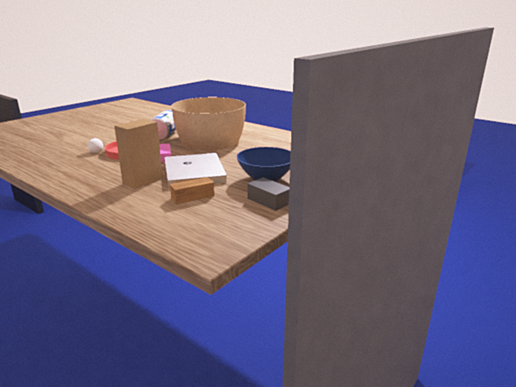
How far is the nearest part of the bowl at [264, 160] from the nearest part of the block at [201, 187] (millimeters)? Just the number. 84
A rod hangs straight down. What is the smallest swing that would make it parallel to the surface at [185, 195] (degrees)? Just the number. 0
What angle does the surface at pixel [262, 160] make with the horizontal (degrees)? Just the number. 53
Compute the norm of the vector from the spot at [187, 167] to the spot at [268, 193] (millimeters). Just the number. 278
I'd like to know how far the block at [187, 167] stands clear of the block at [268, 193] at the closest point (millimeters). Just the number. 103
